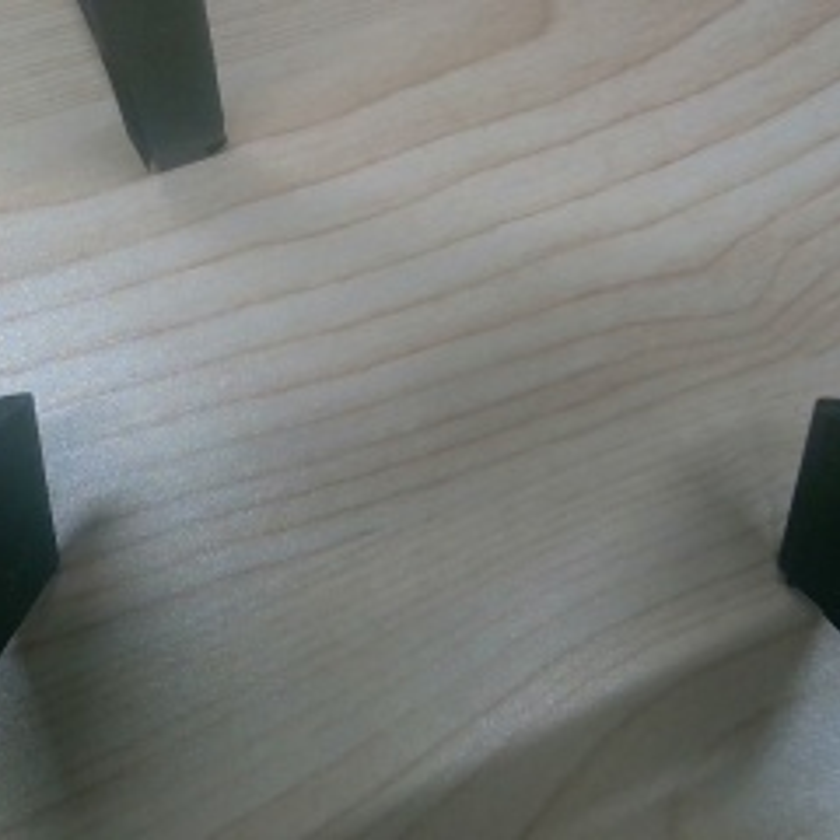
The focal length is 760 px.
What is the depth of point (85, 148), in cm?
14.1
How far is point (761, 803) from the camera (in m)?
0.10
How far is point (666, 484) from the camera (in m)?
0.11
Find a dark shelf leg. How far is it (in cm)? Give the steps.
Position in the image: (162, 89)
Edges: (113, 87), (213, 70)
Size in pixels = √((213 - 113)² + (87 - 70)²) = 101 px
Physical size ≈ 1.6 cm
Distance = focal length × physical size / size in pixels = 760 × 1.6 / 101 = 12.0 cm
